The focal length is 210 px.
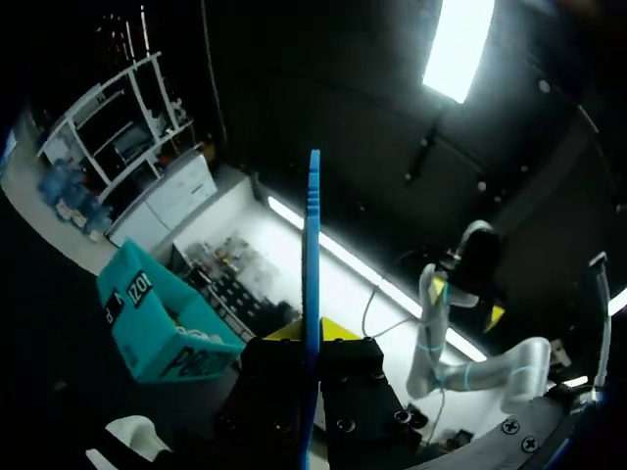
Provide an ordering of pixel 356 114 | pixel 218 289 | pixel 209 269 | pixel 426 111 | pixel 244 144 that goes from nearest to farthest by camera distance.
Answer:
pixel 426 111 < pixel 356 114 < pixel 218 289 < pixel 209 269 < pixel 244 144

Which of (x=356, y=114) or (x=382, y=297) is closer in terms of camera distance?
(x=356, y=114)

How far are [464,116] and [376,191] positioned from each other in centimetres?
176.1

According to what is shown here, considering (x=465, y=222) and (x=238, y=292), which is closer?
(x=465, y=222)

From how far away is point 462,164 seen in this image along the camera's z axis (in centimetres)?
170.5

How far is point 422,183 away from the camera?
229.1 cm

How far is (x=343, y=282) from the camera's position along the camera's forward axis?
3403 millimetres

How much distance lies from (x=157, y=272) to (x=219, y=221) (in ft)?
11.52

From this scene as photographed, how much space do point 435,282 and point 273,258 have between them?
3.38 m

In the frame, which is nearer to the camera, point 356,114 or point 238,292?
point 356,114

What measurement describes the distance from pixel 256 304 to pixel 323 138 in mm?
2579

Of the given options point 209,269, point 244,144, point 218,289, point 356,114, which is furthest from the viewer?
point 244,144

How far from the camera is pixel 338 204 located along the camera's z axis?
11.862 ft

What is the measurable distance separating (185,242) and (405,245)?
3.84 meters

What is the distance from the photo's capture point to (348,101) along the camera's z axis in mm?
2075

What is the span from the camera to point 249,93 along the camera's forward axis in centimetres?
270.0

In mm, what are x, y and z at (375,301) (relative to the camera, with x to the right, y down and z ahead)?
(1034, 1018, 3262)

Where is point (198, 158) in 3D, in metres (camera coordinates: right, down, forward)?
(-1.711, -1.218, 2.549)

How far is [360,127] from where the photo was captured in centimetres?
229.0

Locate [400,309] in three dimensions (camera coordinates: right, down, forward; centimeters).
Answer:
(148.1, 119.6, 320.4)

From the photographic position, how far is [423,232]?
2839 millimetres

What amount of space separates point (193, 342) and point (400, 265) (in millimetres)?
3367

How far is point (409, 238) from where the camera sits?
3.15m
